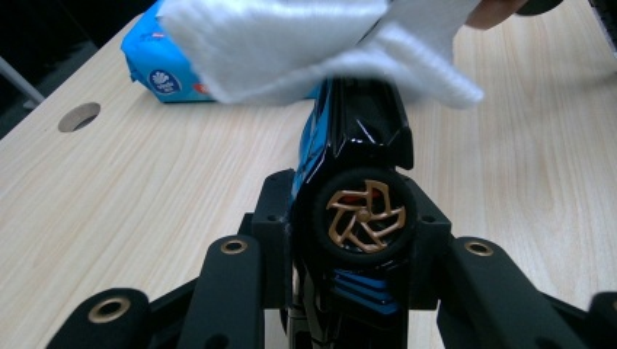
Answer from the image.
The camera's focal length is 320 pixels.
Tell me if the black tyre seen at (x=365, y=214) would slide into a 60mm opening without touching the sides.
yes
